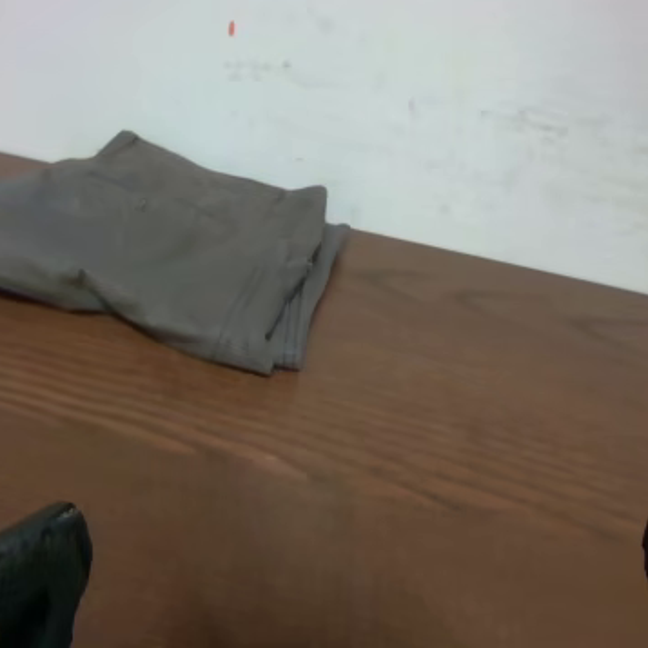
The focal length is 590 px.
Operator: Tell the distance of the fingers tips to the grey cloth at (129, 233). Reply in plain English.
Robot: It measures 39.0 centimetres.
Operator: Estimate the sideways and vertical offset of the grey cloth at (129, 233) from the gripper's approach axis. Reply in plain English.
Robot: Go 17.5 centimetres to the left and 5.8 centimetres down.
